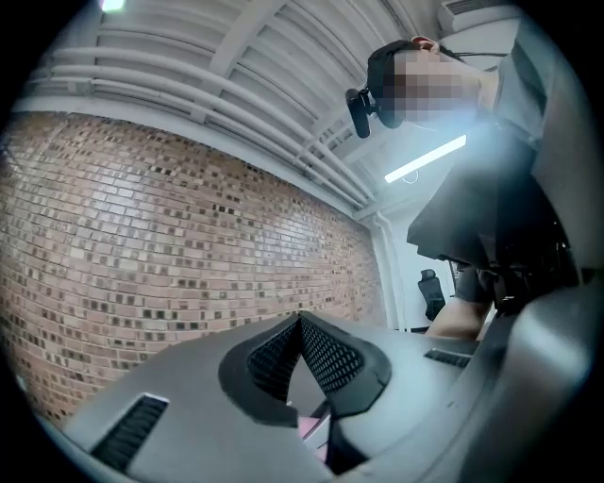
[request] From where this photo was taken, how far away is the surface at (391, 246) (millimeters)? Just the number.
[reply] 2635
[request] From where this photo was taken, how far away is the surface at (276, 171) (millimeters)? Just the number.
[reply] 1539
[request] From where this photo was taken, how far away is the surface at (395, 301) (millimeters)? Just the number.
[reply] 2345
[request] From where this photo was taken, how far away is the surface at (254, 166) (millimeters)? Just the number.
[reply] 1337
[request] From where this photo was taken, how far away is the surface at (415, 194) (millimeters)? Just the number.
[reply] 1981
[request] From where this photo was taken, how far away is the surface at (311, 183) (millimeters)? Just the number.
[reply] 1991
